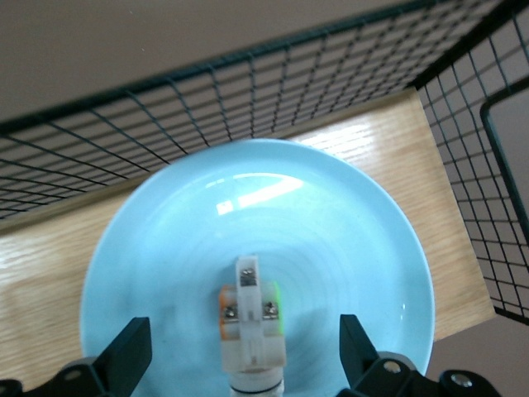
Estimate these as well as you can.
hand lateral shift for the plate at (329,236) = 0.047 meters to the right.
fingers to the plate at (329,236) forward along the tool axis = 0.028 meters.
